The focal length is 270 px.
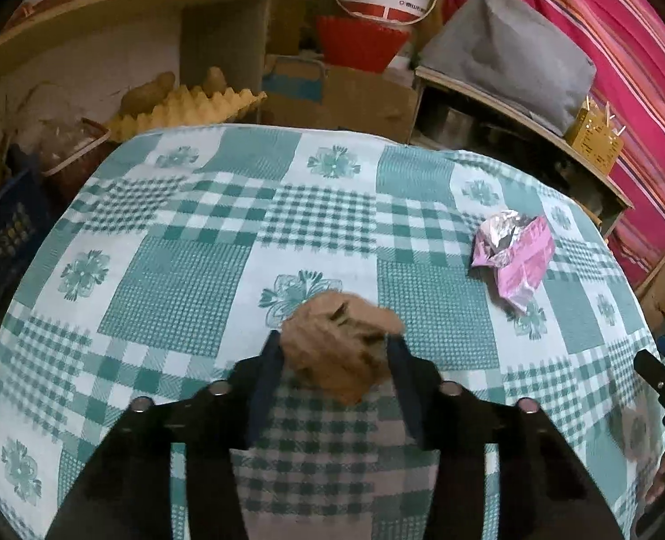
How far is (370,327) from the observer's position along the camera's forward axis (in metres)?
0.11

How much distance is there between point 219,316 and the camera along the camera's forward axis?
0.13 metres

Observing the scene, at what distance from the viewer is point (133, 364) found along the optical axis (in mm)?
107

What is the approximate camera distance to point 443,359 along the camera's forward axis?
0.448 ft

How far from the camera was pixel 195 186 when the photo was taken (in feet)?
0.65

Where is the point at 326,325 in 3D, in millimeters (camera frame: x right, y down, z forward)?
(-2, 21, 104)

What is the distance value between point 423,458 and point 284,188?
0.671ft

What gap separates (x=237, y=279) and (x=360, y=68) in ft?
1.97

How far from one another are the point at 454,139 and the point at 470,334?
72.2 cm

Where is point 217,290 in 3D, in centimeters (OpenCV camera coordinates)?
(-6.4, 1.1, 14.4)

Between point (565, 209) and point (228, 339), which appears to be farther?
point (565, 209)

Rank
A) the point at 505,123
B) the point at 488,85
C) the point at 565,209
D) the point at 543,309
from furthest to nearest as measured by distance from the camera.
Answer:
the point at 505,123, the point at 488,85, the point at 565,209, the point at 543,309

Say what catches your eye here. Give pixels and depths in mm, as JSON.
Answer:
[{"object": "egg tray", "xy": [192, 108], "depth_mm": 429}, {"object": "green-checked tablecloth", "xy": [178, 289], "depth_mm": 139}, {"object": "crumpled pink foil wrapper", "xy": [516, 252], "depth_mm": 161}, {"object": "crumpled brown paper ball", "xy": [334, 323], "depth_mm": 106}]

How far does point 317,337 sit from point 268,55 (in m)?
0.66

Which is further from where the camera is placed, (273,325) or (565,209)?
(565,209)

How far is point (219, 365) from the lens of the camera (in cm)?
11.7

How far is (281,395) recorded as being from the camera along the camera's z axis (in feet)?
0.38

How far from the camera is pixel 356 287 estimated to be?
16.0 cm
